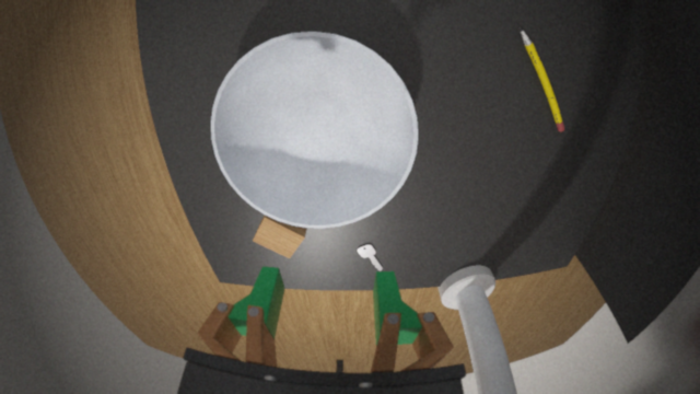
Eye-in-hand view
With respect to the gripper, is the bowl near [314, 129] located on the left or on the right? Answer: left
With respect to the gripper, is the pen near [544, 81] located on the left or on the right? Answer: right
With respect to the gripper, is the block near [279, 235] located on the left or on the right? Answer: left
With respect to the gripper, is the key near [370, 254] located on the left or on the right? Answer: right
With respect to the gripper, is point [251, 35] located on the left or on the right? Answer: left
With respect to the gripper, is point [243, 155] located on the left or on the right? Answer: left
